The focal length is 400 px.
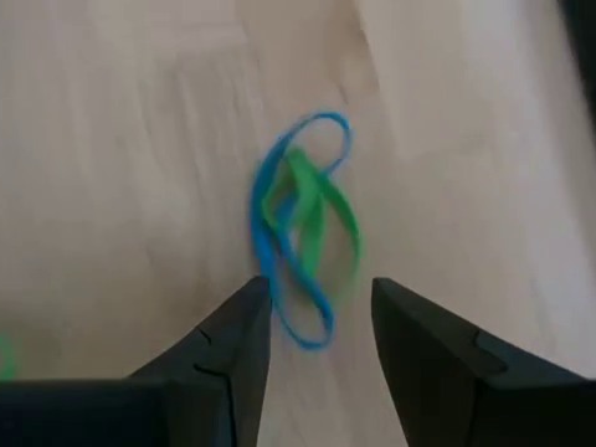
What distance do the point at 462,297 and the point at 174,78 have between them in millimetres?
129

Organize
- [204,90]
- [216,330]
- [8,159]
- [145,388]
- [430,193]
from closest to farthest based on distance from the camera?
[145,388], [216,330], [8,159], [204,90], [430,193]

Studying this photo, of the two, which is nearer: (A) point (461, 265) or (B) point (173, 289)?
(B) point (173, 289)

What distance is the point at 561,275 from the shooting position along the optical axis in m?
0.18

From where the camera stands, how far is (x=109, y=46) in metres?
0.12

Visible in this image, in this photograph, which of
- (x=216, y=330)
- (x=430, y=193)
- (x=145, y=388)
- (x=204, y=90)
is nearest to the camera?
(x=145, y=388)

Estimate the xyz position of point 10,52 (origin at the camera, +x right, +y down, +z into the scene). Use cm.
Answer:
(-7.9, -4.7, 10.7)

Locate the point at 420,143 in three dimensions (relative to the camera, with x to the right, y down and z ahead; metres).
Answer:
(0.047, -0.031, 0.156)

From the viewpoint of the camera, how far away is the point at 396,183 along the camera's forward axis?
0.15 meters

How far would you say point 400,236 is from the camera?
14.8 centimetres

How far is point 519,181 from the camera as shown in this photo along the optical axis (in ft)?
0.57

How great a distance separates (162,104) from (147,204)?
3.1 cm

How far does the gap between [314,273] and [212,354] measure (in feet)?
0.23

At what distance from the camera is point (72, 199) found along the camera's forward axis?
10.9 cm

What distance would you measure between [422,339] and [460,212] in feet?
0.32

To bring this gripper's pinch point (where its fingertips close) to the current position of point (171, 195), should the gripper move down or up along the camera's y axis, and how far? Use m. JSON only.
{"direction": "up", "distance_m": 0.028}

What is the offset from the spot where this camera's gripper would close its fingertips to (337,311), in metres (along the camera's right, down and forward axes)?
(0.007, 0.010, 0.026)

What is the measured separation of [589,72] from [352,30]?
0.414 feet

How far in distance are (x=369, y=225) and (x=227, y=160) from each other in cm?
5.4

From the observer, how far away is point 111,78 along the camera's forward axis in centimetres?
11.6

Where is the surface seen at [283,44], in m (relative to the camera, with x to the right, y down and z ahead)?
(-0.005, -0.062, 0.139)

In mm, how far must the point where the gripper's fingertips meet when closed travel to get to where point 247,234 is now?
33

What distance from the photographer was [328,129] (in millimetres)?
142

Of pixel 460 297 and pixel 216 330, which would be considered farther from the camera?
pixel 460 297

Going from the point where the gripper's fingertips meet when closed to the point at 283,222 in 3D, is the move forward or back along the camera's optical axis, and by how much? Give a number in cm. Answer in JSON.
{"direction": "forward", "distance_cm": 1.8}

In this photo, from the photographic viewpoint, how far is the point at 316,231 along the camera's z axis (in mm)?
132

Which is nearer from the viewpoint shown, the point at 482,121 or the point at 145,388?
the point at 145,388
